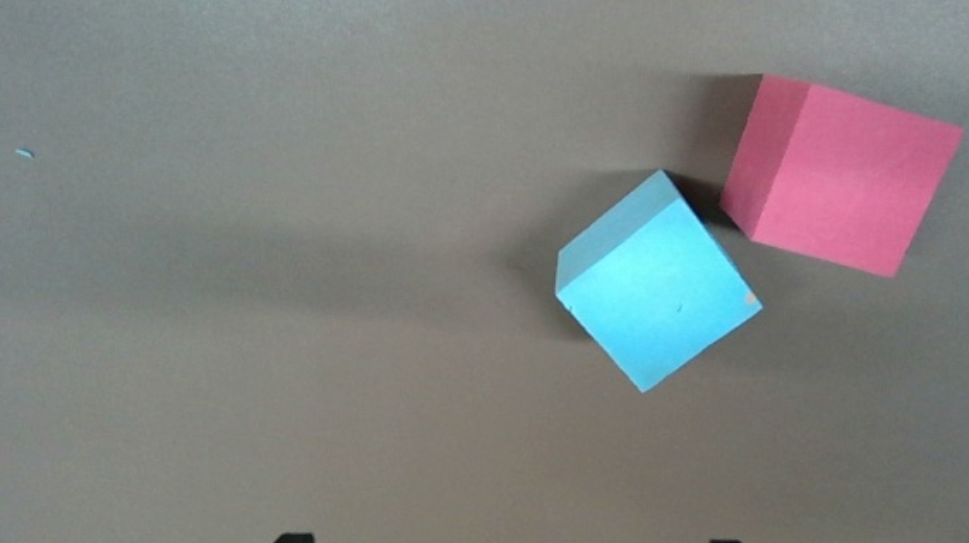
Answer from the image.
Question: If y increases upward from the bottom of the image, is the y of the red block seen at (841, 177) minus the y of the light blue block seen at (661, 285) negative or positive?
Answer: positive

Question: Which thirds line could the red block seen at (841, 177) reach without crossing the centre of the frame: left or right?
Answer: right

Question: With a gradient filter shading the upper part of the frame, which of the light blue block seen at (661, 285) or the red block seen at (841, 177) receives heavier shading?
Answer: the red block

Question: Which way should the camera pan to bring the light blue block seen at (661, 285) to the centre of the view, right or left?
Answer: right

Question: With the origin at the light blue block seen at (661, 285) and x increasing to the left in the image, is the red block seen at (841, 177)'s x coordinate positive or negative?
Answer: negative

